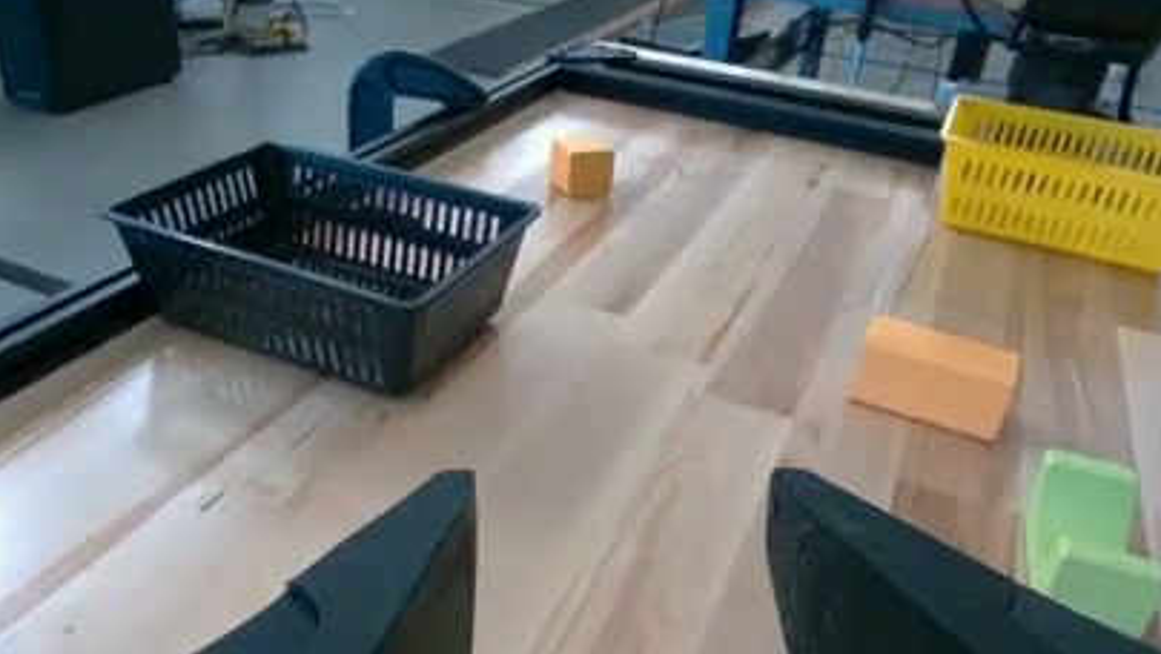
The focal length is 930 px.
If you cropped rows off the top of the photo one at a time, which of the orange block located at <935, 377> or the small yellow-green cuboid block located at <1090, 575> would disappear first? The orange block.
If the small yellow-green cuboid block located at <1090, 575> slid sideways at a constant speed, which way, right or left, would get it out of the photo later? Left.
